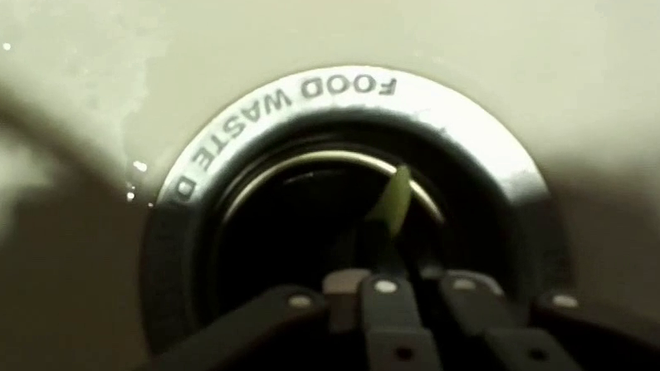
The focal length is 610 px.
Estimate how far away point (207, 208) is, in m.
0.159
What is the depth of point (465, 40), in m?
0.165
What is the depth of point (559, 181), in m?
0.163
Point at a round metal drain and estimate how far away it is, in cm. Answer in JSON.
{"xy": [284, 168], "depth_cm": 16.4}
